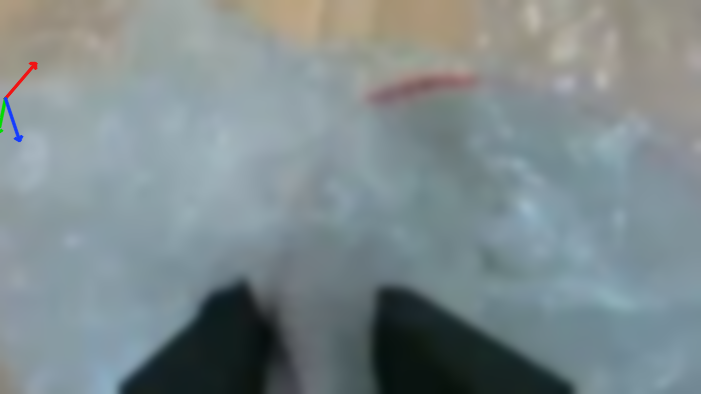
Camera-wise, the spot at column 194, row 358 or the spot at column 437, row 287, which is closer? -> The spot at column 194, row 358
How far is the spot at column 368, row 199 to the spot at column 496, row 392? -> 2.2 inches
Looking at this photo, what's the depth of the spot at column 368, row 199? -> 5.1 inches
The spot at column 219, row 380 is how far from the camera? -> 3.0 inches
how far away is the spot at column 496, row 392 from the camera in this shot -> 3.0 inches
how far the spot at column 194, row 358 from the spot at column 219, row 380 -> 0.2 inches
